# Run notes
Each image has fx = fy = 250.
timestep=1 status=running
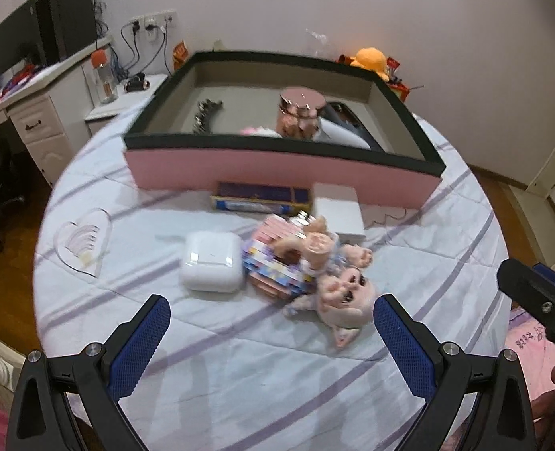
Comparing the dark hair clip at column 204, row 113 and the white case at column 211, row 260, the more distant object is the dark hair clip.
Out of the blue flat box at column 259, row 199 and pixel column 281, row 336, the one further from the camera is the blue flat box at column 259, row 199.
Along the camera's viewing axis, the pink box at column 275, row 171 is 19.2 centimetres out.
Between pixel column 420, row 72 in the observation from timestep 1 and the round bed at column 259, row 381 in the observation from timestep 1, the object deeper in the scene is pixel column 420, row 72 in the observation from timestep 1.
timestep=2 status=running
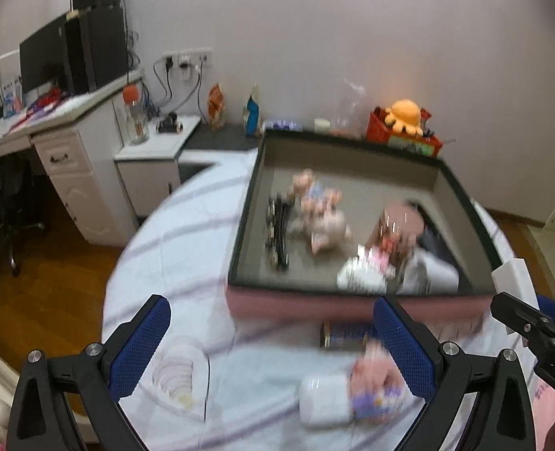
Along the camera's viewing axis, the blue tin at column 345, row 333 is 17.7 centimetres out.
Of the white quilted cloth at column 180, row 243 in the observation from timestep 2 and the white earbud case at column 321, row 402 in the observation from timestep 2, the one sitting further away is the white quilted cloth.
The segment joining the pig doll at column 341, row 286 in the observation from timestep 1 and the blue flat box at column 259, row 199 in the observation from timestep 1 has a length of 9.6 centimetres.
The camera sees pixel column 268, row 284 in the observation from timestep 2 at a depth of 16.1 centimetres.
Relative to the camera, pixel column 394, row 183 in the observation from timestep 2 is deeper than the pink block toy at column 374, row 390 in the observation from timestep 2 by 21.2 centimetres.
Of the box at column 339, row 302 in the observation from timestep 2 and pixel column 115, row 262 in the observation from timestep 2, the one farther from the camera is pixel column 115, row 262 in the observation from timestep 2.
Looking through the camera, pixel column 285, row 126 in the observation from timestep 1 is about 23.3 centimetres away.
